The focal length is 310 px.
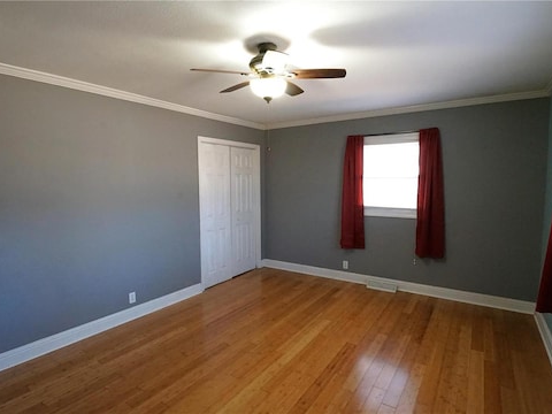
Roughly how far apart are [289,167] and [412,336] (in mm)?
3066

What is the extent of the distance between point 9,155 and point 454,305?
15.9 ft

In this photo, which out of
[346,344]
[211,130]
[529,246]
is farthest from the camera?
[211,130]

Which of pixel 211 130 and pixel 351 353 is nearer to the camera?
pixel 351 353

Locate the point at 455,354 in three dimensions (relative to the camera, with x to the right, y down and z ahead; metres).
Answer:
(1.57, 1.29, 2.75)

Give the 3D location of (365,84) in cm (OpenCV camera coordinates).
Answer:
(88, -121, 310)

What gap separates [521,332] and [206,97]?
13.4 feet

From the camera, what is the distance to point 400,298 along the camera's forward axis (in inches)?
159

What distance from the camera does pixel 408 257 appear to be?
426 cm

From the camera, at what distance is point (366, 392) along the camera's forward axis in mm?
2276

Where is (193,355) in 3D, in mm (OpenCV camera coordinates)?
(-725, 1310, 2748)

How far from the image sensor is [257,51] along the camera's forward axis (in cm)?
228

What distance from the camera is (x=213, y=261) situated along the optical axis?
456 cm

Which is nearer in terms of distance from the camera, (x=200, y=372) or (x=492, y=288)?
(x=200, y=372)

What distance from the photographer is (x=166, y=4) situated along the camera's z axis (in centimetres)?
167

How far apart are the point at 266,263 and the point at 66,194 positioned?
3.37 meters

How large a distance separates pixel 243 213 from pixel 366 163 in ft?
6.74

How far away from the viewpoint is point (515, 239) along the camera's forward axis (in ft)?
11.8

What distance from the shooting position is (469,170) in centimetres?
381

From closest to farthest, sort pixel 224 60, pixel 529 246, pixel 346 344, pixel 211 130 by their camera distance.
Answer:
pixel 224 60 → pixel 346 344 → pixel 529 246 → pixel 211 130

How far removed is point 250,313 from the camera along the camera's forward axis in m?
3.62

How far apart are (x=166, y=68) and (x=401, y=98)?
2.60 m

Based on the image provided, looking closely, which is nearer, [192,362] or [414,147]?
[192,362]
